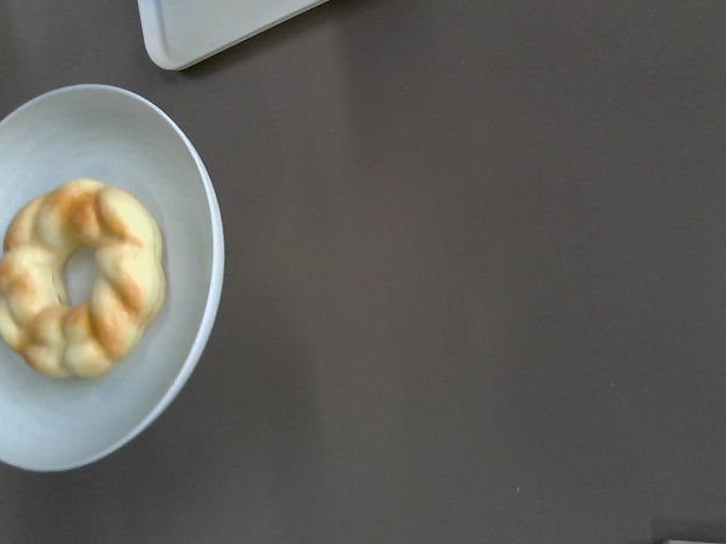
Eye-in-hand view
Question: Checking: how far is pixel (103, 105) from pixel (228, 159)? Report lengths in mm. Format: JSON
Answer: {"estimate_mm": 189}

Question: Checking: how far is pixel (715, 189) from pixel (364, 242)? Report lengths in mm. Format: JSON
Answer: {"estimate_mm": 218}

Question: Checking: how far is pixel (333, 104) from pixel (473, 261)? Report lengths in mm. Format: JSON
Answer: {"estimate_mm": 156}

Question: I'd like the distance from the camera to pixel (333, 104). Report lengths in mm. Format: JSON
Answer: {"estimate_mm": 402}

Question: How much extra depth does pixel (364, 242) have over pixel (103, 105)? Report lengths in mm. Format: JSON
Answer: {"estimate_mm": 138}

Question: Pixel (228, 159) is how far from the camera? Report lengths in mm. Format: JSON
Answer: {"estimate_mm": 446}

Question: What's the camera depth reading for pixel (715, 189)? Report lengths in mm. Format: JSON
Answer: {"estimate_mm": 300}

